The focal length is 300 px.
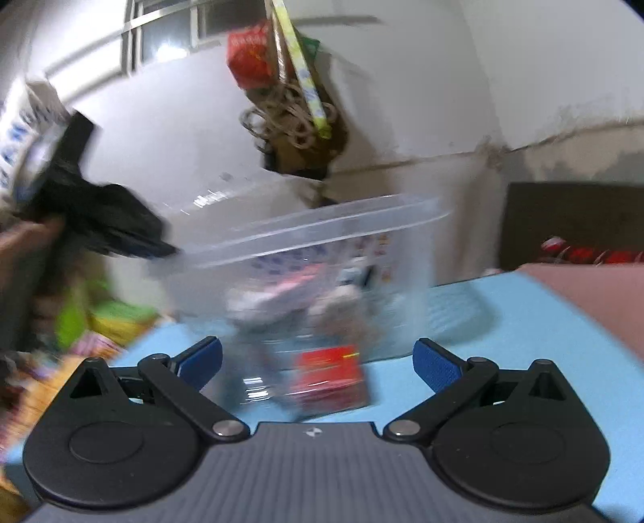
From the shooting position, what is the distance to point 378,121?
3.343ft

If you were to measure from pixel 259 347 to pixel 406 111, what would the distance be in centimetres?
109.1

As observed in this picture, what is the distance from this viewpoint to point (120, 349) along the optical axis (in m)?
0.890

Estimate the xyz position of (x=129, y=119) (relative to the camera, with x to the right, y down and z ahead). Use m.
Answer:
(-0.780, -0.623, 0.946)

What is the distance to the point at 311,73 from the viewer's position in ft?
2.445

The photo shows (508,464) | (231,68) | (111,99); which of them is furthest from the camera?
(111,99)

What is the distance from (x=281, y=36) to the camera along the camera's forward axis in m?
0.736

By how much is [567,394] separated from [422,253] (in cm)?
17.4

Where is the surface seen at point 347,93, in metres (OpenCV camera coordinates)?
(0.101, -0.668, 0.991)

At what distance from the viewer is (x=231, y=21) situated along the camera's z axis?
921 millimetres

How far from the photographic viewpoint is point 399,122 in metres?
1.022

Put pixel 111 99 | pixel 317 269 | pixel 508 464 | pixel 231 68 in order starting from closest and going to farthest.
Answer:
pixel 508 464 → pixel 317 269 → pixel 231 68 → pixel 111 99

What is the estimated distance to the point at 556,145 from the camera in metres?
0.752

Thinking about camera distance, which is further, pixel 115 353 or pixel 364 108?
pixel 364 108

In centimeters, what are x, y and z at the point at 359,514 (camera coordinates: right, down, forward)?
(0.6, 3.7, 3.5)

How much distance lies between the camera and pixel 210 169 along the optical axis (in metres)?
1.019

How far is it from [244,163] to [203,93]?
1.135ft

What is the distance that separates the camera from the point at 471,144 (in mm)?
1047

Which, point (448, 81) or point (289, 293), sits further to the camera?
point (448, 81)

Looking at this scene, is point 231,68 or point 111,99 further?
point 111,99

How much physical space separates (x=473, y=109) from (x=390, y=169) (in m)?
0.484

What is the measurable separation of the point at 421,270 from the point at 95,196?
0.840ft

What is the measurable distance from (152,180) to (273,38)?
2.251 ft
